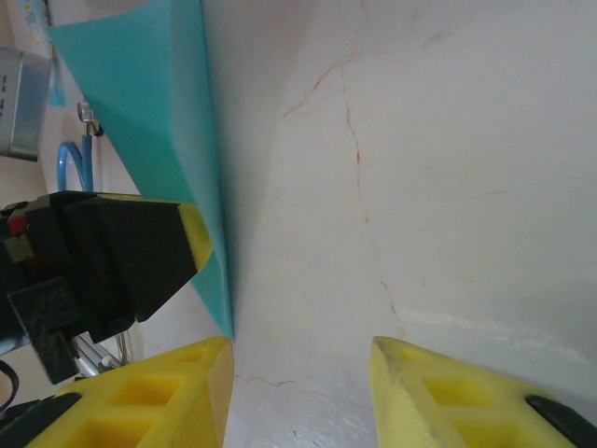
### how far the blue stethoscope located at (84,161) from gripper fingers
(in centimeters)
36.6

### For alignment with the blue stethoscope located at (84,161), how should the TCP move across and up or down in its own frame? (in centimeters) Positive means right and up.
[-22.1, -3.7]

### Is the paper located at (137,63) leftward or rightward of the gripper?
left

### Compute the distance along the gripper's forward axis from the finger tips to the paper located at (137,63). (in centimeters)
13.6

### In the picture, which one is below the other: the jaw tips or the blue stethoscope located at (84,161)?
the jaw tips

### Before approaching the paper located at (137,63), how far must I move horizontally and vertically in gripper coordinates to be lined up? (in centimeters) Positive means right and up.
[-8.5, 6.2]

